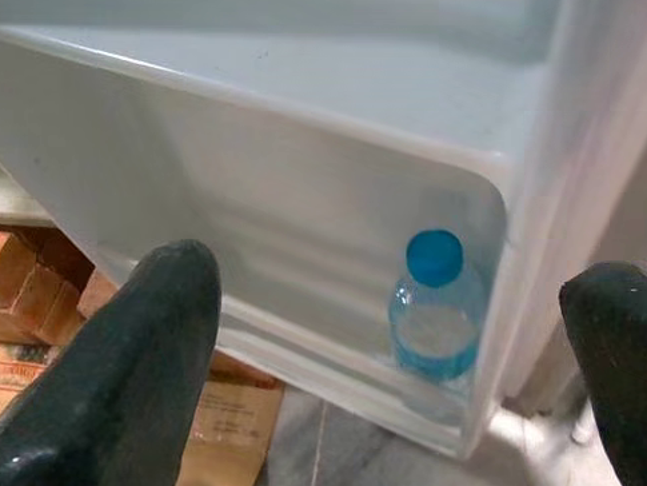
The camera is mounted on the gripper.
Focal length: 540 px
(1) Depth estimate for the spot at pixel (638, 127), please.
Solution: 6.8 in
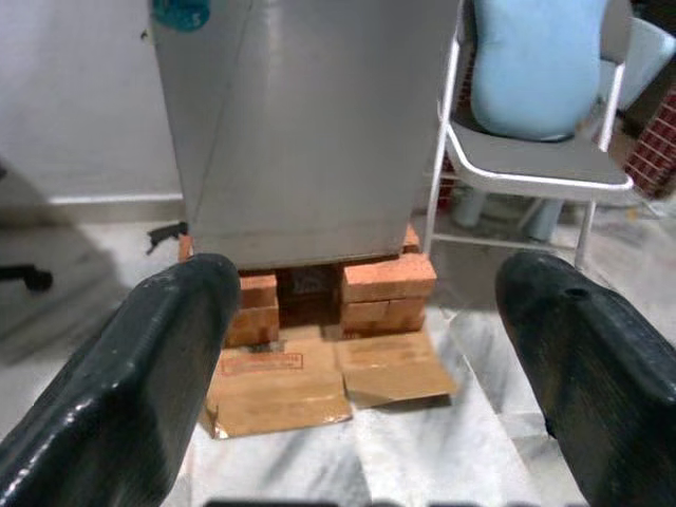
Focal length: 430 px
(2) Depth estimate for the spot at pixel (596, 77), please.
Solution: 38.6 in
